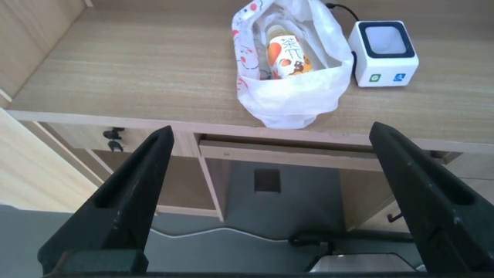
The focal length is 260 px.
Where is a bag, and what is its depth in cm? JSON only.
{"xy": [285, 101], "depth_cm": 37.0}
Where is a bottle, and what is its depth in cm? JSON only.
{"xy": [289, 61], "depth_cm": 42.0}
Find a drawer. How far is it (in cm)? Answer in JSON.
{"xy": [82, 135], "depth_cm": 50.8}
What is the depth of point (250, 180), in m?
1.131
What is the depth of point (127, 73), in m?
0.487
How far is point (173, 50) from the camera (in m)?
0.526
